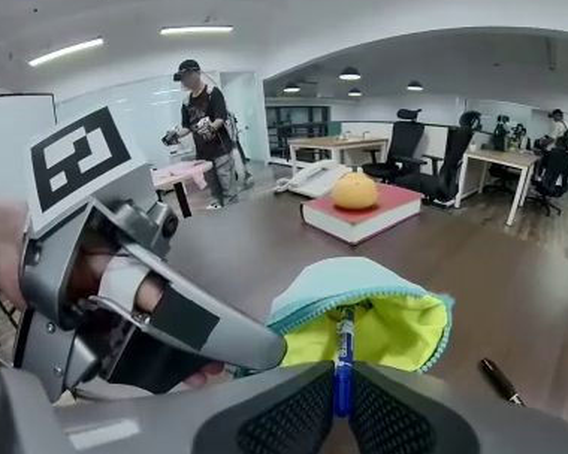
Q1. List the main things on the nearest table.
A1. Pouch, red book, round yellow-orange object, white telephone, black pen

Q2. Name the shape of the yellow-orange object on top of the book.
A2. Round

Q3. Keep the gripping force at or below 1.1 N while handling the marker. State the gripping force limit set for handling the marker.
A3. 1.1 N

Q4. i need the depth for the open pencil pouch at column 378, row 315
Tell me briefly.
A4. Around 5.6 inches.

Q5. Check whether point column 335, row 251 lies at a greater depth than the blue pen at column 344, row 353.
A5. Yep.

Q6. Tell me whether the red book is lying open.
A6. No, it's closed.

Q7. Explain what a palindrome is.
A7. A palindrome is a word or phrase that reads the same forwards and backwards.

